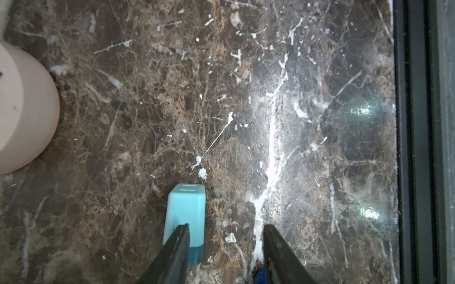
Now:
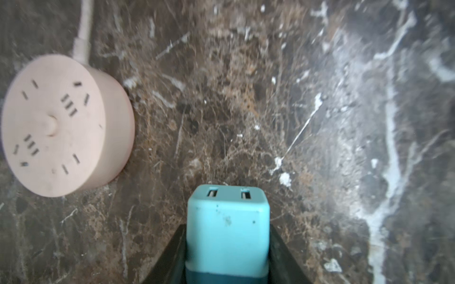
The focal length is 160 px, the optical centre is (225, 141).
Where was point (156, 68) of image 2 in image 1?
[92, 62]
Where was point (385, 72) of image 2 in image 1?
[271, 105]
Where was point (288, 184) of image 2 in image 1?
[205, 177]
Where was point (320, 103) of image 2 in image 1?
[232, 119]
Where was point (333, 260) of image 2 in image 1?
[231, 233]
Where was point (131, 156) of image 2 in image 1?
[50, 144]
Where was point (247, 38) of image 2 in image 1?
[183, 59]
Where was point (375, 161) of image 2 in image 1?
[261, 163]
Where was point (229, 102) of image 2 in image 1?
[163, 107]
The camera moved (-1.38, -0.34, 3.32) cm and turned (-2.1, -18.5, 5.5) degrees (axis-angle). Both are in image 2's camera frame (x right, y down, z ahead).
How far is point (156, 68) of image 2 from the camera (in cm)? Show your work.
Match in image 1: (92, 62)
Lens distortion: small, but non-square pixels can throw off triangulation
Depth ≈ 13.5 cm
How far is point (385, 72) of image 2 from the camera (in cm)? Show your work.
Match in image 1: (271, 105)
Lens distortion: small
Without the rotation = (271, 105) rotated by (2.1, 18.5, -5.5) degrees = (331, 85)
Parallax in x = 331 - 385 = -54 px
Pixels from centre = 331 - 225 = 106 px
Depth = (focal length * move right - pixels from centre * move ahead) / parallax = (160 * (-1.38) - 106 * 3.32) / (-54) = (-220.8 - 351.92) / (-54) = -572.72 / (-54) = 10.6 cm
